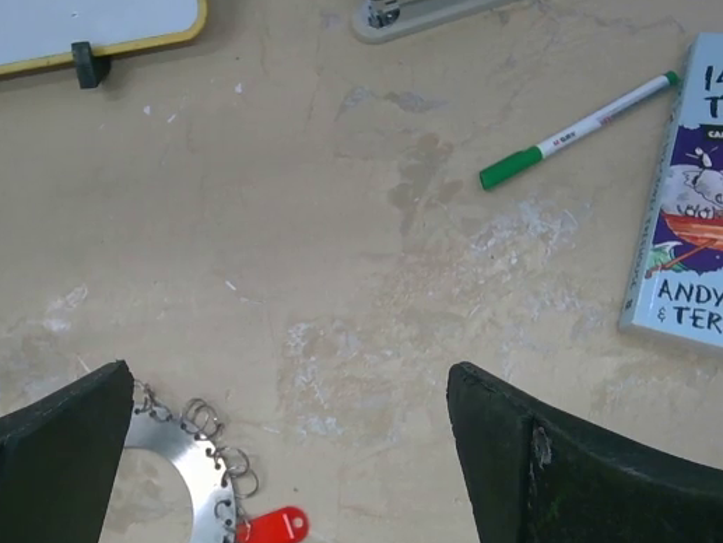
> I need the distance from the fingertips to the red key. In cm, please. Just the number.
21.3
> Moving forward 7 cm along where it's aimed, does the hand stay short of the book? (yes/no)
Yes
> In the left-right direction, how far is the book from the fingers? In cm, please. Just the number. Count right as positive.
22.3
